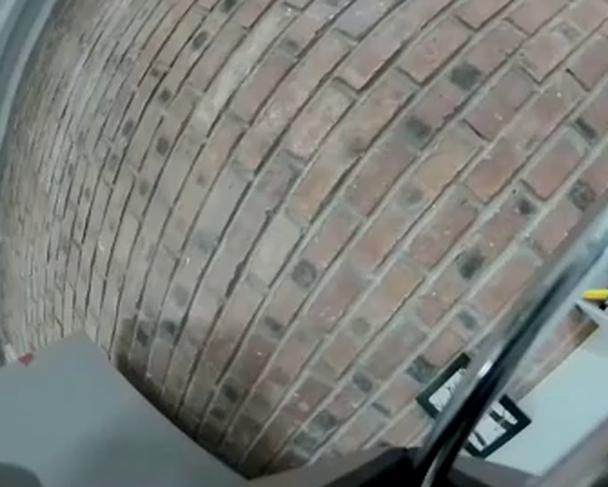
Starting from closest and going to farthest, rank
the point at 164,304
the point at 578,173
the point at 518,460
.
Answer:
1. the point at 518,460
2. the point at 578,173
3. the point at 164,304

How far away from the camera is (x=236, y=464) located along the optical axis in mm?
520

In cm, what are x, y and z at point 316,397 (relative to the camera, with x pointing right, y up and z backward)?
(0.9, -25.4, -42.3)

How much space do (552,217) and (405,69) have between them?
0.925ft

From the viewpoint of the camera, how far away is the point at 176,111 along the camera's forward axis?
48.6 centimetres

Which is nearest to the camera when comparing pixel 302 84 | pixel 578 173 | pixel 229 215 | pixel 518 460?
pixel 518 460

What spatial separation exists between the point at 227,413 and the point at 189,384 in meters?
0.099

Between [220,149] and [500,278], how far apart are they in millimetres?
456

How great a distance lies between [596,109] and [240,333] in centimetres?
64.9

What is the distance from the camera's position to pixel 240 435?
50.0 cm

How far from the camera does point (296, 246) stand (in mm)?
413

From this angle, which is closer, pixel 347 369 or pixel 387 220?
pixel 387 220

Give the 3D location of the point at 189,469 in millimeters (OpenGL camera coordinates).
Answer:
(-235, -371, -398)

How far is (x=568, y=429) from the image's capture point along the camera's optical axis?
172mm

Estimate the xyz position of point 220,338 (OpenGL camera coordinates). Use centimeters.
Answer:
(-15.3, -16.0, -48.3)

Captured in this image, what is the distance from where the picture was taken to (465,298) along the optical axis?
32.3cm

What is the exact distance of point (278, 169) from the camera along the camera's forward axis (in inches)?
16.42

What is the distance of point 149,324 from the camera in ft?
1.811

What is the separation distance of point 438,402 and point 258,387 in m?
0.316

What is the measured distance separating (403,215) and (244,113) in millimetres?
284

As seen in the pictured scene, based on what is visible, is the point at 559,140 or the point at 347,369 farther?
the point at 347,369

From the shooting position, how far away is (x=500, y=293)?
0.304 metres

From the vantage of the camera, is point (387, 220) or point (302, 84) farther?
point (302, 84)
